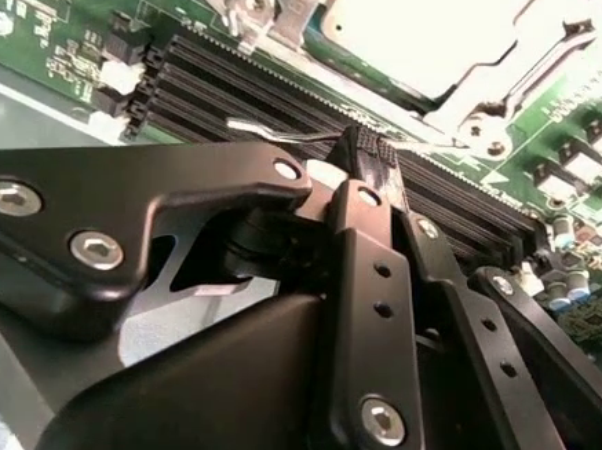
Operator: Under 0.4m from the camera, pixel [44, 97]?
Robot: yes
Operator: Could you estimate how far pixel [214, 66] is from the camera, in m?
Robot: ~0.161m
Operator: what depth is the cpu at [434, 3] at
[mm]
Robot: ~132mm
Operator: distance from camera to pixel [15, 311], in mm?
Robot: ~74mm
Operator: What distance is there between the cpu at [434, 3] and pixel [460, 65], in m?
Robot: ~0.019m
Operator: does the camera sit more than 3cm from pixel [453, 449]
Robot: yes
